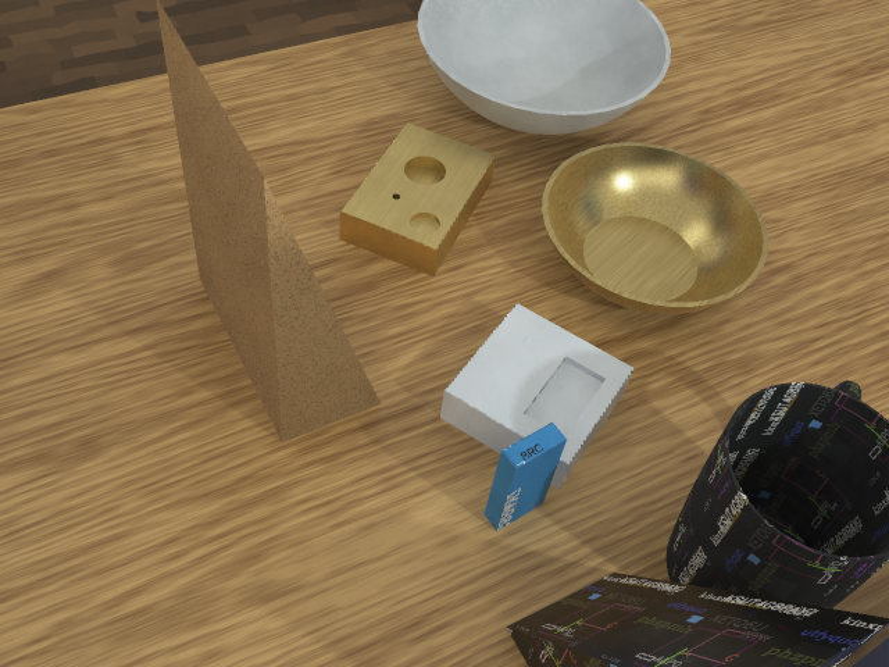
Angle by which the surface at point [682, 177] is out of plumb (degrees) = 31
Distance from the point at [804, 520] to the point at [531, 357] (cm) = 15
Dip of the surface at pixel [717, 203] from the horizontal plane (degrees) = 57
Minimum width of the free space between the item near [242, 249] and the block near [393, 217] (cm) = 3
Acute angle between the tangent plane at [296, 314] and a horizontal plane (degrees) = 90
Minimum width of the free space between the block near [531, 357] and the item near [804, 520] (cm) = 5
